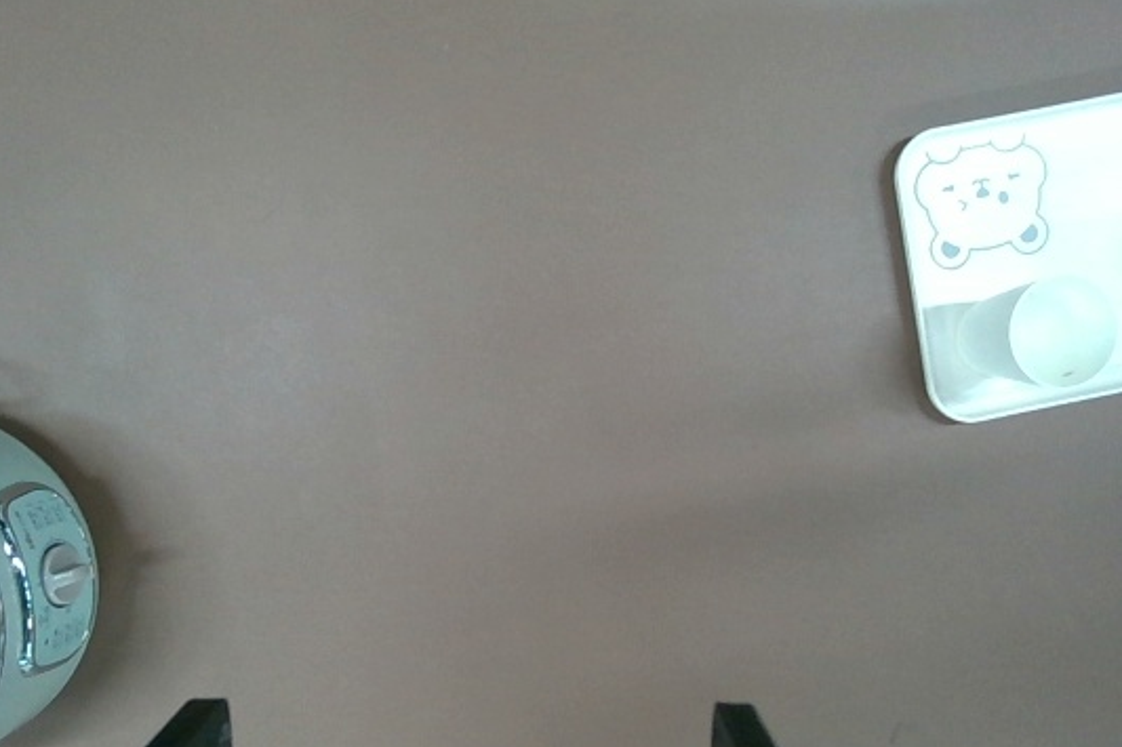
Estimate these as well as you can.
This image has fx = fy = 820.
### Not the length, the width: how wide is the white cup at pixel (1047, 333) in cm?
roughly 6.7 centimetres

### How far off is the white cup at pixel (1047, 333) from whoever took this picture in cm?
roughly 54.0 centimetres

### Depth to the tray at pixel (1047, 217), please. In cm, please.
roughly 61.4 centimetres

